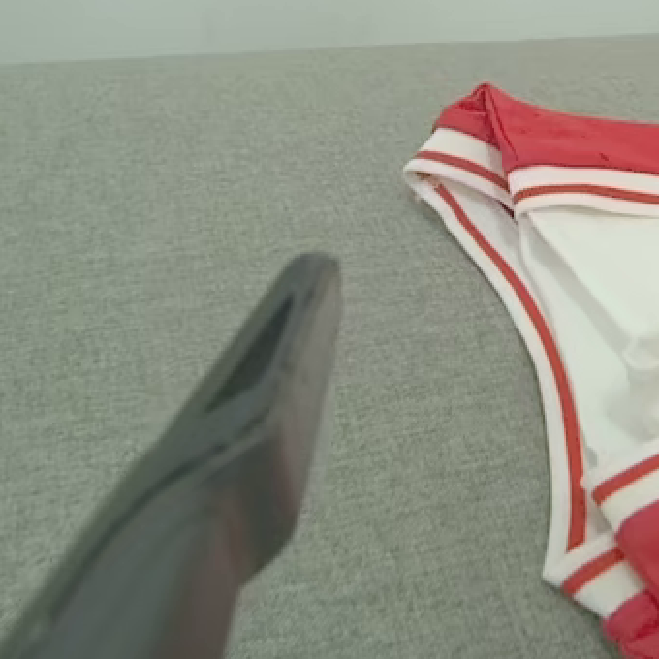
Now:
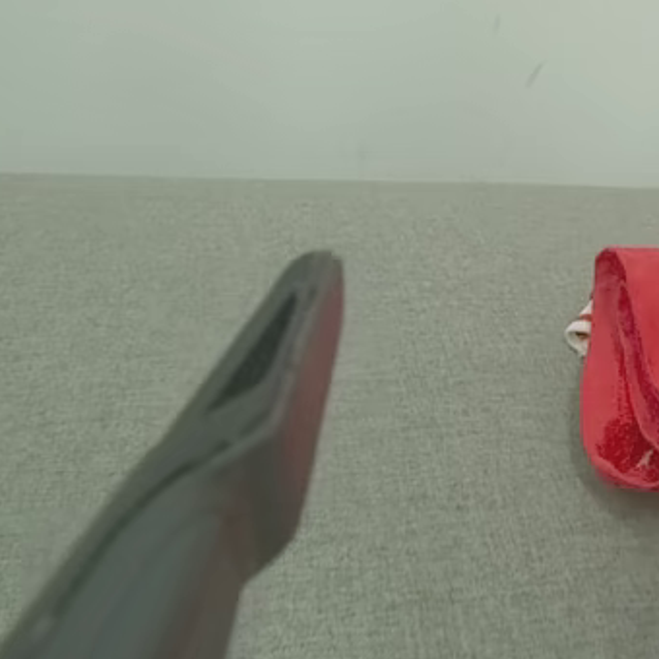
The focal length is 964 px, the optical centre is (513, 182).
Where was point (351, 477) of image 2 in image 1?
[145, 363]
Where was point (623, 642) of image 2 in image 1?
[452, 506]
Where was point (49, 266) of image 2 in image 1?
out of view
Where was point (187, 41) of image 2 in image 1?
out of view
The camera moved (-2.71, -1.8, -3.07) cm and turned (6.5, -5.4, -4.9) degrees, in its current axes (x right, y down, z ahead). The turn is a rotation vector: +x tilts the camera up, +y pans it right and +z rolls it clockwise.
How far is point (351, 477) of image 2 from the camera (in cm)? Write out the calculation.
Match in image 1: (145, 363)
Lens distortion: small
Corrected for the turn = (145, 363) rotated by (-6.5, 5.4, 4.9) degrees = (219, 443)
Parallax in x = 219 - 351 = -132 px
Pixels from centre = 219 - 513 = -294 px
Depth = (focal length · move right - pixels from centre · move ahead) / parallax = (964 · (-2.71) - (-294) · (-3.07)) / (-132) = (-2612.44 - 902.58) / (-132) = -3515.02 / (-132) = 26.6 cm
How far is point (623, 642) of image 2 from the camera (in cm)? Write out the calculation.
Match in image 1: (452, 506)
Lens distortion: small
Corrected for the turn = (452, 506) rotated by (-6.5, 5.4, 4.9) degrees = (509, 629)
Parallax in x = 509 - 623 = -114 px
Pixels from centre = 509 - 513 = -4 px
Depth = (focal length · move right - pixels from centre · move ahead) / parallax = (964 · (-2.71) - (-4) · (-3.07)) / (-114) = (-2612.44 - 12.28) / (-114) = -2624.72 / (-114) = 23.0 cm
